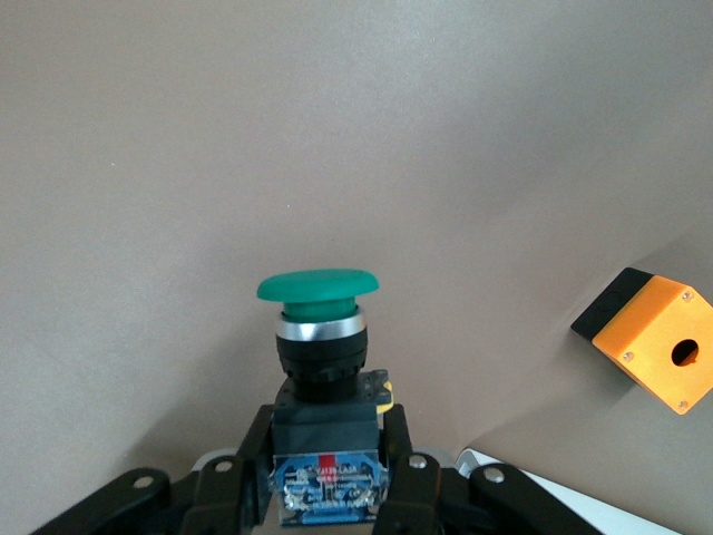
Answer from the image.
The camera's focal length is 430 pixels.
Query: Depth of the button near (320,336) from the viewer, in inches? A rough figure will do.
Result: The depth is 5 inches.
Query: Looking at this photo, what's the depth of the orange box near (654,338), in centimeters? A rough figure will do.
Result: I'd say 31 centimeters.
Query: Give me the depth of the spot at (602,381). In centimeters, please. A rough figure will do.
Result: I'd say 39 centimeters.
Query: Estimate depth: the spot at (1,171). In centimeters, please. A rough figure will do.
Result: I'd say 31 centimeters.
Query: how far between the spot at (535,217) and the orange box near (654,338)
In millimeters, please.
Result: Approximately 123 millimeters.
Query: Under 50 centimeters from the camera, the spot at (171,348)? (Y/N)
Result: Y
